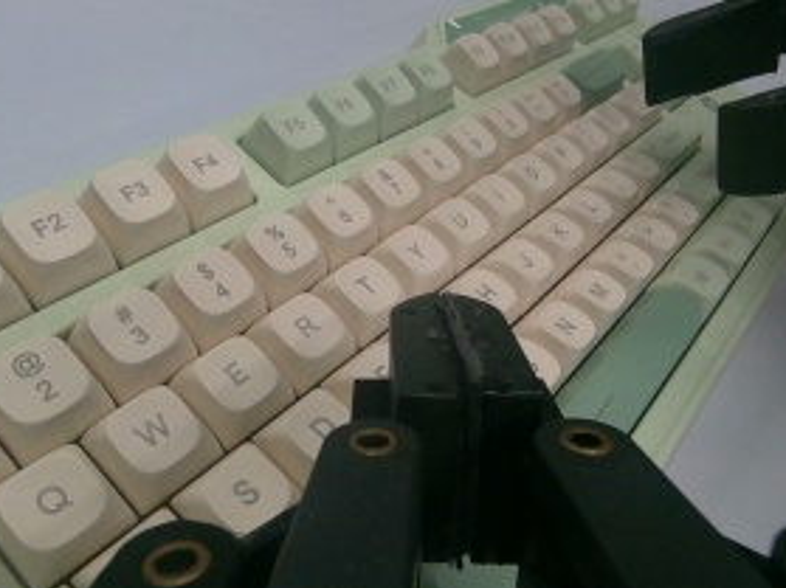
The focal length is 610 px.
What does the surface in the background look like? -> It is a plain, pale grey surface with a slightly bluish tint.
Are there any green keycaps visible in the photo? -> Yes, there are.
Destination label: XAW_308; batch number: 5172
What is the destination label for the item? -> The destination label is XAW_308.
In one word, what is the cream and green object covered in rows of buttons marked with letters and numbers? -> Keyboard
